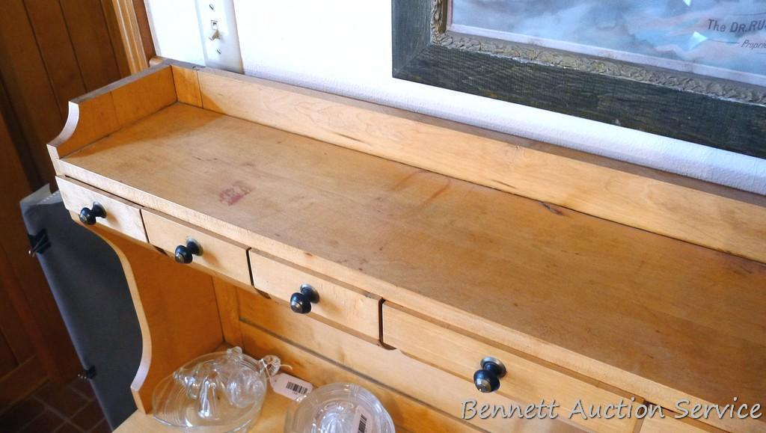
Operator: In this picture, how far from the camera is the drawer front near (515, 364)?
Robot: 0.731 m.
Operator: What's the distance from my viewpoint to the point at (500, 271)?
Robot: 0.763 m.
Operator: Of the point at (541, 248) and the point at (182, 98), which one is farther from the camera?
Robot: The point at (182, 98).
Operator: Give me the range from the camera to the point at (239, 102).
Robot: 0.983 m.
